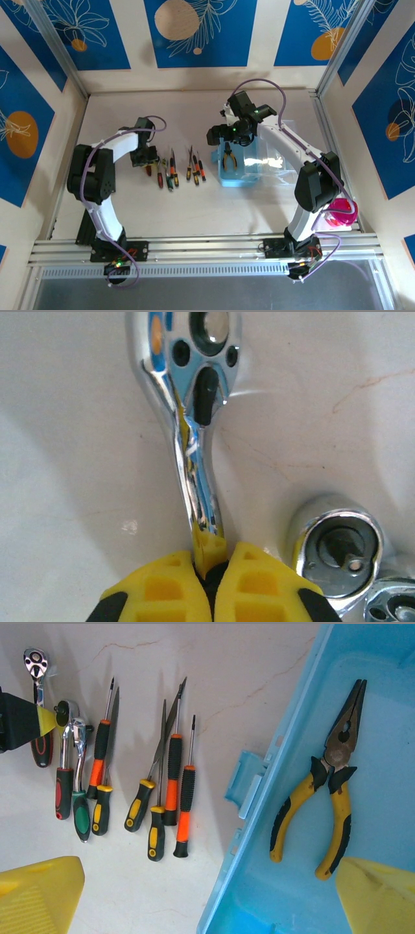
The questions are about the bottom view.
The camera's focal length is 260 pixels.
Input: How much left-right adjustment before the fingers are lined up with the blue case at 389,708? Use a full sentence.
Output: Taken left-right from the claw, the blue case at 389,708 is located 13.7 centimeters to the right.
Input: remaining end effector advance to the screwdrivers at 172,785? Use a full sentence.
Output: Projected onto the approach axis, the distance from the fingertips to the screwdrivers at 172,785 comes to 16.1 centimeters.
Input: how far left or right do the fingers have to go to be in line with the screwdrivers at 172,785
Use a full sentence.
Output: Compared with the fingertips, the screwdrivers at 172,785 sits off to the side by 3.8 centimeters to the left.
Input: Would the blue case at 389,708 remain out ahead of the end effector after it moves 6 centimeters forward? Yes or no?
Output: Yes.
